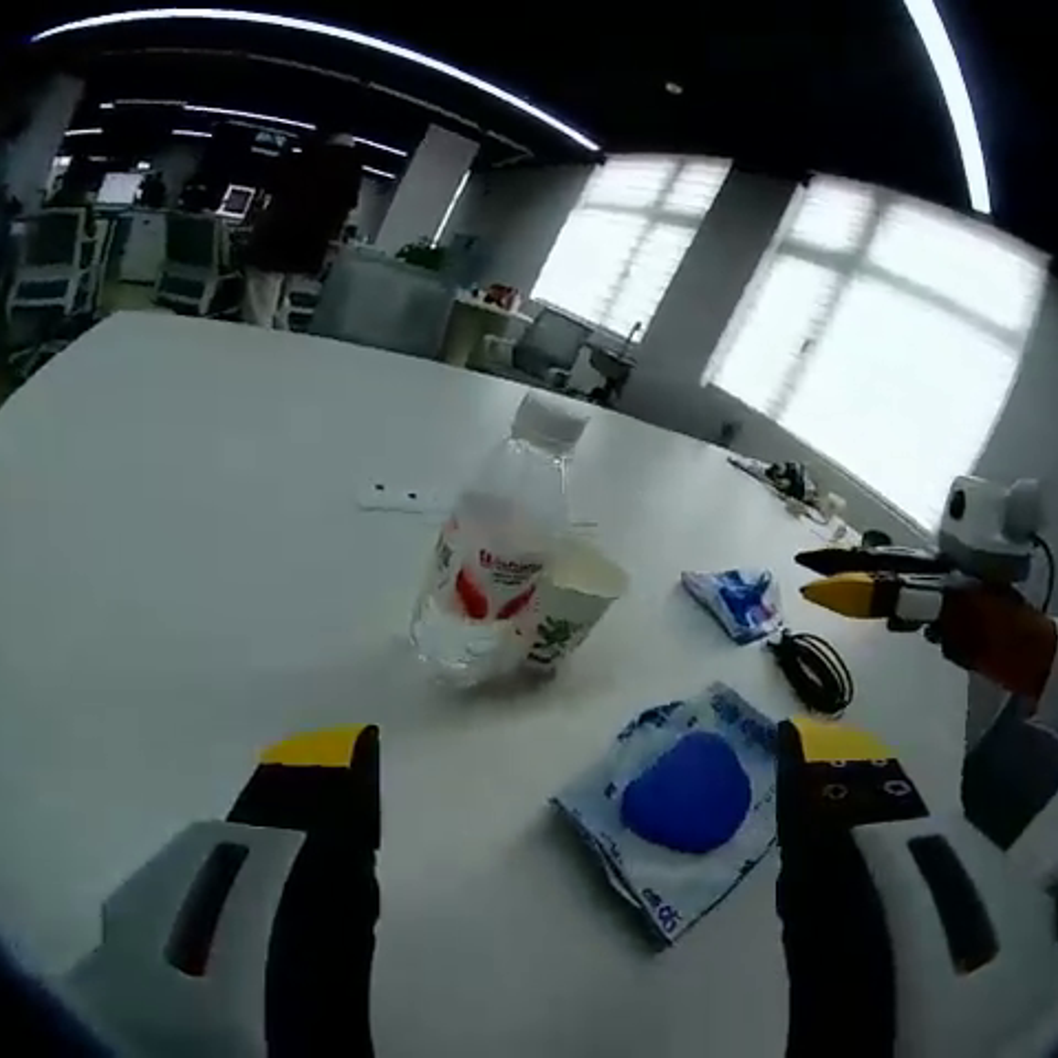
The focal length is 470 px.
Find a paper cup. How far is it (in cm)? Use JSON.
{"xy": [567, 605], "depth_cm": 27.2}
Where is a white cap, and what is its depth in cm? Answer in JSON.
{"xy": [547, 424], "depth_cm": 20.4}
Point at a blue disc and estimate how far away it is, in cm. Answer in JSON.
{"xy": [688, 803], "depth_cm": 23.8}
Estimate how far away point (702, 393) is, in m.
2.86
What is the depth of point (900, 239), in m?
1.83
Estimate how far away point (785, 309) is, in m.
2.44
